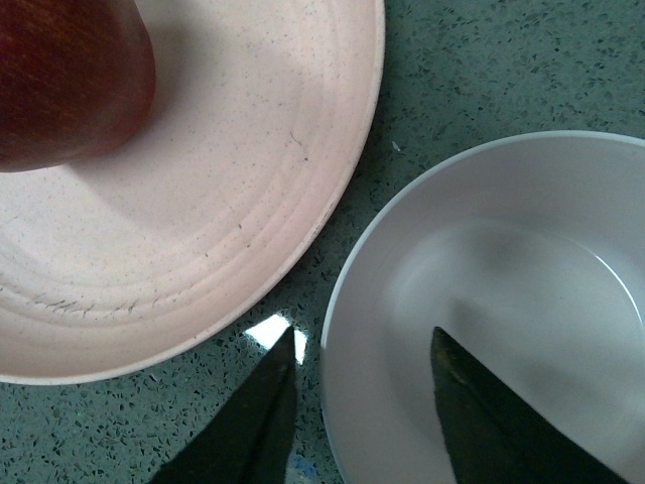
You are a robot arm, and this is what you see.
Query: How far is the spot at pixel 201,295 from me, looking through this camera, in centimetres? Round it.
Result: Roughly 14 cm.
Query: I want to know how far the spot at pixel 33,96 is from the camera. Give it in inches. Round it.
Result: Approximately 4 in.
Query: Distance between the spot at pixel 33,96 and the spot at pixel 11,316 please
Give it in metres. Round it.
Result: Straight line: 0.10 m.
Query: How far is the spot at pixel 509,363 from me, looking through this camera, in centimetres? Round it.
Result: Around 14 cm.
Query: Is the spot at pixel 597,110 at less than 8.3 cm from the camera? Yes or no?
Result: No.
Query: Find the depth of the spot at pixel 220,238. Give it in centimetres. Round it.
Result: 15 cm, roughly.
